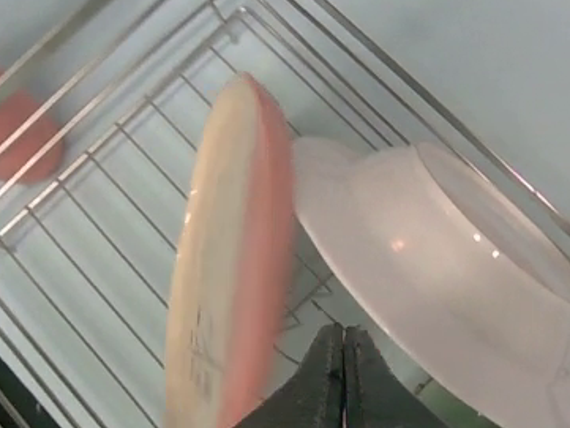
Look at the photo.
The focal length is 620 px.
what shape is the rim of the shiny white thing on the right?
round
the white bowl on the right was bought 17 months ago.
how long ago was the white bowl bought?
17 months ago
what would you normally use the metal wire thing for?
holding dishes while they dry
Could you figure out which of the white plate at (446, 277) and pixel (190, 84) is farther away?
Farther: pixel (190, 84)
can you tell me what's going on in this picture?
a dark gripper is reaching toward a metal wire rack holding a cream and pink plate on its edge and a tilted white bowl.
